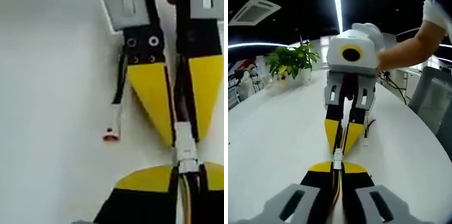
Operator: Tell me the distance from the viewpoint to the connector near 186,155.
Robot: 133 mm
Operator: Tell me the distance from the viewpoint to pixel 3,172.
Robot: 157 mm
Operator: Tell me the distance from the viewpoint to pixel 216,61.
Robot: 125 mm
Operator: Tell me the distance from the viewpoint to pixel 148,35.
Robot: 131 mm
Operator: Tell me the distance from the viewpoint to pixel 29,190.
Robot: 148 mm
